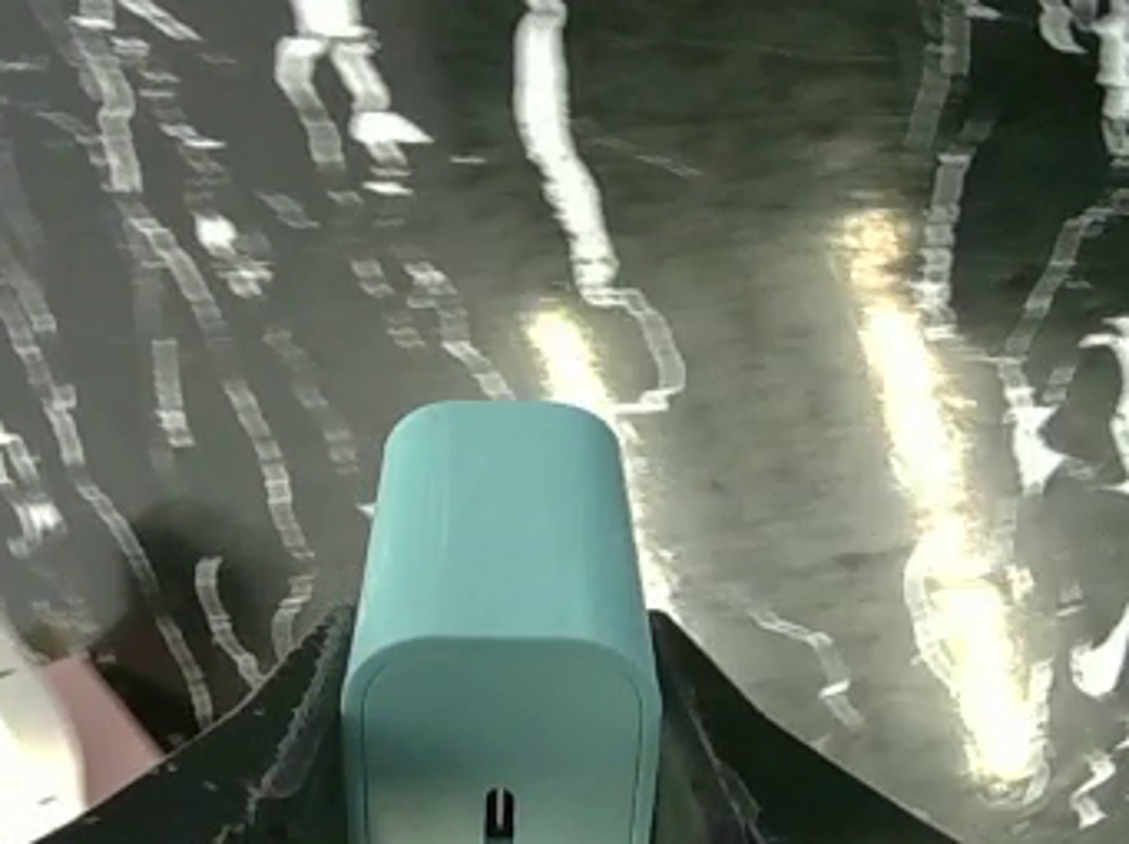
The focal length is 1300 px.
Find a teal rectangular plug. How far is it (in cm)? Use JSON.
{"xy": [504, 700], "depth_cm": 11.0}
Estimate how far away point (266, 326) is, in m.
0.278
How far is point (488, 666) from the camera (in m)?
0.109
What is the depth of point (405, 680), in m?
0.111
